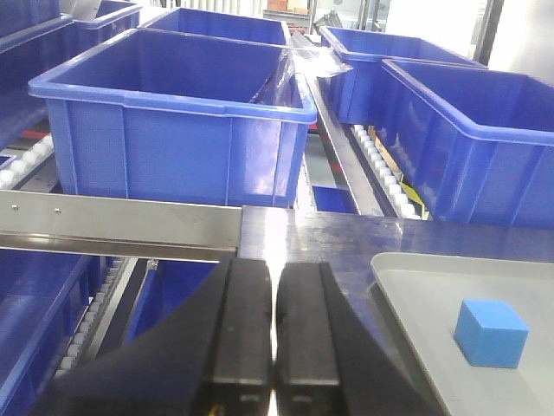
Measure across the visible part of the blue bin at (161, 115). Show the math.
Physical size ≈ 31.9 cm
Endpoints: (48, 107), (308, 126)
Size in the image = √((308 − 48)² + (126 − 107)²) = 261 px
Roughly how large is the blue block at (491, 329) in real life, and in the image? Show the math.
Physical size ≈ 4.7 cm
Endpoints: (489, 365), (493, 301)
Size in the image = √((493 − 489)² + (365 − 301)²) = 64 px
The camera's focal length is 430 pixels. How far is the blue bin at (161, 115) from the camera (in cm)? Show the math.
Depth = focal length × physical size ÷ size in the image = 430 × 31.9 ÷ 261 = 52.6 cm
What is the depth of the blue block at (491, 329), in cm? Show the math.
Depth = focal length × physical size ÷ size in the image = 430 × 4.7 ÷ 64 = 31.6 cm
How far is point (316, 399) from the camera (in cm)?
7.3
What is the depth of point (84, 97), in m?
0.51
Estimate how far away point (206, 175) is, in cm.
58.1
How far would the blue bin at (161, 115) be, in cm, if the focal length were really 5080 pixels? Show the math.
Depth = focal length × physical size ÷ size in the image = 5080 × 31.9 ÷ 261 = 620.9 cm
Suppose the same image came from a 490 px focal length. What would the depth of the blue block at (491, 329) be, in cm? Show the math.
Depth = focal length × physical size ÷ size in the image = 490 × 4.7 ÷ 64 = 36.0 cm
